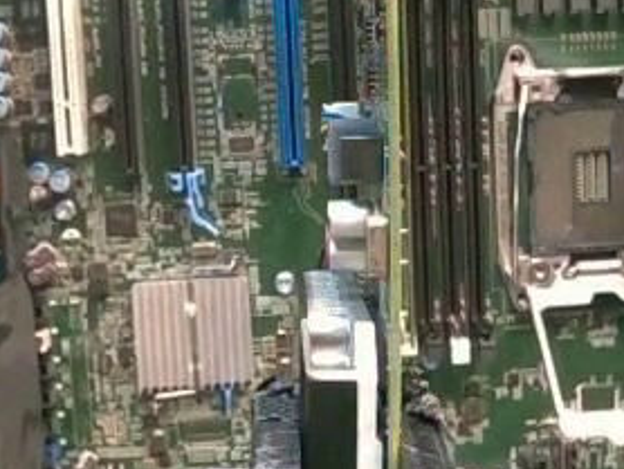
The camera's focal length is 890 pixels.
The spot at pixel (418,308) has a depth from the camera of 34.6 cm.
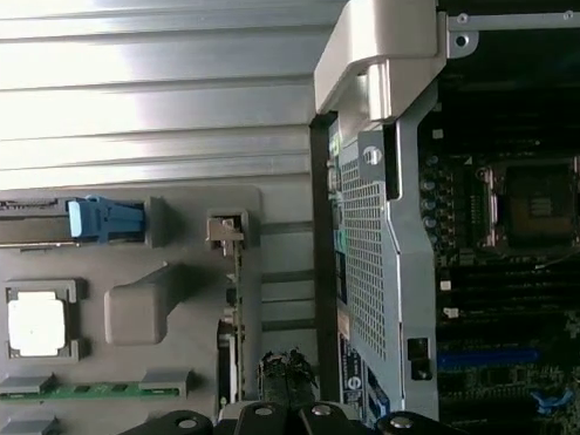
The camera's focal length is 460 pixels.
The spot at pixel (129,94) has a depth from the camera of 36.8 cm.
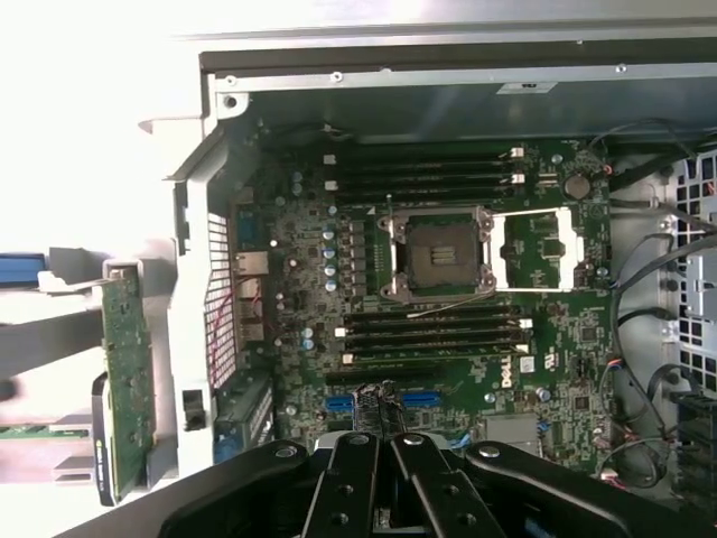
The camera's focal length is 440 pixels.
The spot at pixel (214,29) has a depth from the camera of 36.6 cm.
